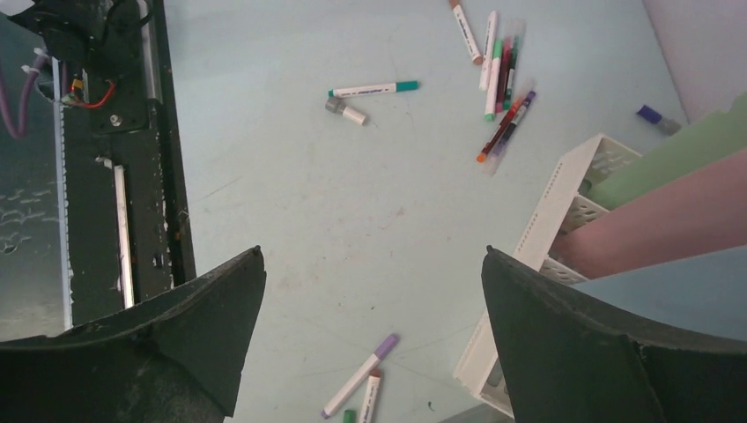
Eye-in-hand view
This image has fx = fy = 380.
approach-axis distance from the fingertips to the white rack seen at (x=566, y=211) - 17.8 centimetres.
forward TCP travel left to the pink clipboard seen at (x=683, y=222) - 12.5 centimetres.
camera-to-purple marker seen at (x=361, y=374) distance - 45.0 centimetres.
the purple marker seen at (x=361, y=374) sideways distance from gripper - 1.6 centimetres to the left.
the pink clipboard lateral side relative to the gripper - Right.
